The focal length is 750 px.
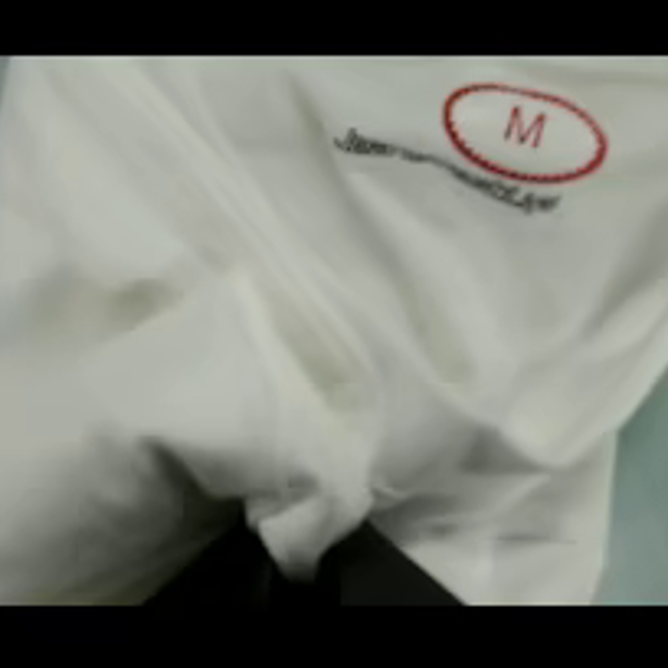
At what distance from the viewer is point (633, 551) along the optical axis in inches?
7.29

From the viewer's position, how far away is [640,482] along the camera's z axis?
185 millimetres

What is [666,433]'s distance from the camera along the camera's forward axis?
0.604ft

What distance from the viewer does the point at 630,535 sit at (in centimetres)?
18.5
